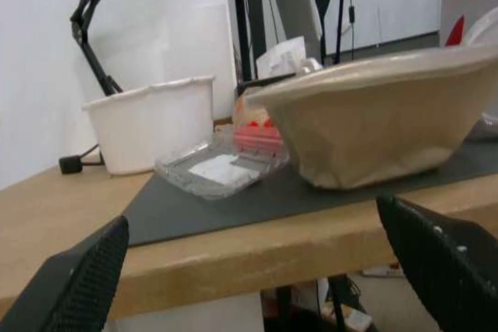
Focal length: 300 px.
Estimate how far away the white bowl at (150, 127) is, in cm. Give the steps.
Actual size ≈ 18.4 cm
Edges: (98, 140), (212, 112)
Apparent size = √((212 - 98)² + (140 - 112)²) = 117 px
Distance = focal length · actual size / apparent size = 300 · 18.4 / 117 = 47.2 cm
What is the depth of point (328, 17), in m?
2.456
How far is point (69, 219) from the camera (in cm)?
33.7
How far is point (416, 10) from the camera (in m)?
2.452
